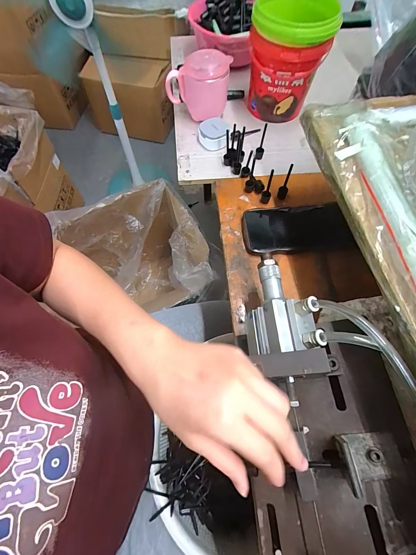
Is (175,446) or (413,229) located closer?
(413,229)

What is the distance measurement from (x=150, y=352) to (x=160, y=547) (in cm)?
36.4

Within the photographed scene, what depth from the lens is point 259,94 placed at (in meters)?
0.476

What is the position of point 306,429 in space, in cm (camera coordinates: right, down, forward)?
(9.7, 15.0, 26.0)

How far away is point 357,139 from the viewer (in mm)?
281

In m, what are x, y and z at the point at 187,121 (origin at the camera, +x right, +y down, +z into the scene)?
(-0.042, -0.310, 0.518)

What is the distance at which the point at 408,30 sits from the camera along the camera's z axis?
0.341 meters

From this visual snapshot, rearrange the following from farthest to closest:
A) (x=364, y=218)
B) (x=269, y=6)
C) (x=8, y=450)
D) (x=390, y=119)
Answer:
(x=269, y=6) > (x=390, y=119) > (x=364, y=218) > (x=8, y=450)

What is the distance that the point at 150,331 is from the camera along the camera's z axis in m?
0.222

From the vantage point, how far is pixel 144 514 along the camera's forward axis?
38.4 centimetres

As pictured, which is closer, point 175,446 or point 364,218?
point 364,218

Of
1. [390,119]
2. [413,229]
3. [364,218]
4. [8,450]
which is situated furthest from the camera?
[390,119]

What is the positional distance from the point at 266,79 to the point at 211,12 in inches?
10.33

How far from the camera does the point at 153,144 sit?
1.526 m

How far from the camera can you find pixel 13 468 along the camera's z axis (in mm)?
165

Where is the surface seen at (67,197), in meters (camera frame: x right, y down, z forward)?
(-0.627, -0.357, 1.154)

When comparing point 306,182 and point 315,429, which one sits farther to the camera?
point 306,182

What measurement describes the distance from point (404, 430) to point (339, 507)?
90 mm

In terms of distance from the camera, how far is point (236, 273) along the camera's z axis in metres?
0.376

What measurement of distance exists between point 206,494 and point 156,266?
2.550 ft

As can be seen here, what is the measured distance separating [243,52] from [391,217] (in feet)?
1.683

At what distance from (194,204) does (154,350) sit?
120.6 cm

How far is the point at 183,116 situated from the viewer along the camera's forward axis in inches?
20.44
